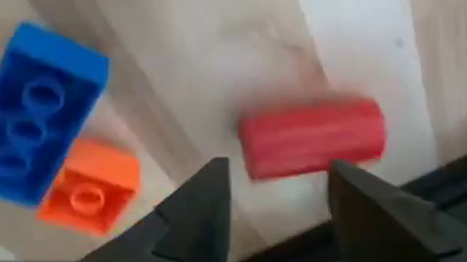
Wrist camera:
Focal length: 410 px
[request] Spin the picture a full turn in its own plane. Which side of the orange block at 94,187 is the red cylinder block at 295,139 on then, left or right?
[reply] right
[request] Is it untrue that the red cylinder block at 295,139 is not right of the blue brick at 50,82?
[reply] yes
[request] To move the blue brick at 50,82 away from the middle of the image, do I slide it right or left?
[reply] left
